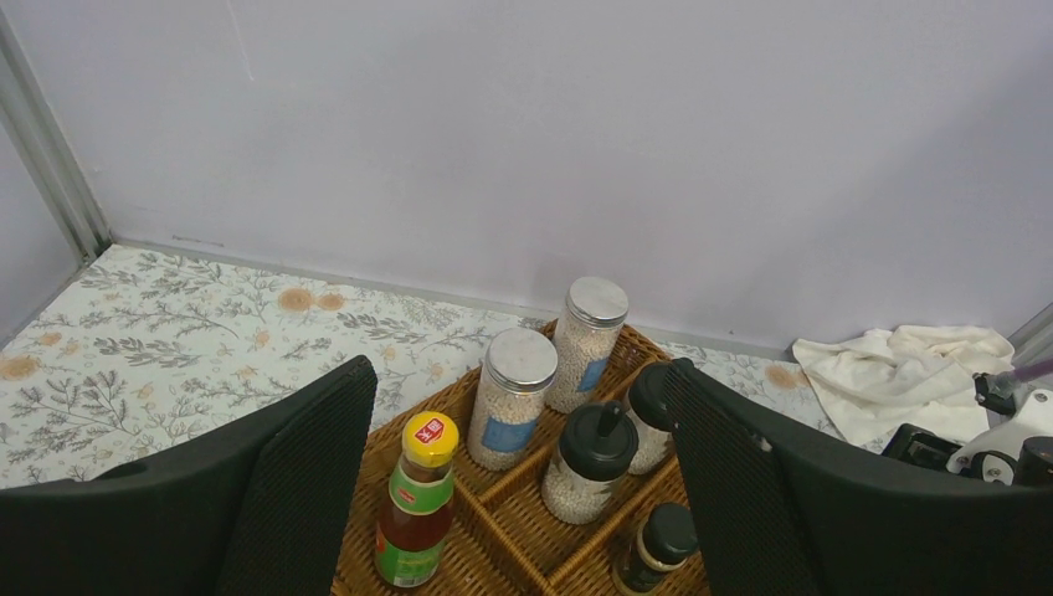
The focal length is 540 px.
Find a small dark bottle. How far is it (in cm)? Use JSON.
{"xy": [663, 546], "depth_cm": 38.7}
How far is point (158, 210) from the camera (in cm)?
63.6
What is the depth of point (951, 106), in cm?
50.0
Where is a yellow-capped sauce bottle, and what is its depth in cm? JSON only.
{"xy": [415, 520], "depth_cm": 34.5}
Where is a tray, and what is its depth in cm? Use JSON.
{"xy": [517, 553], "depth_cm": 40.9}
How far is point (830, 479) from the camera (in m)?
0.071
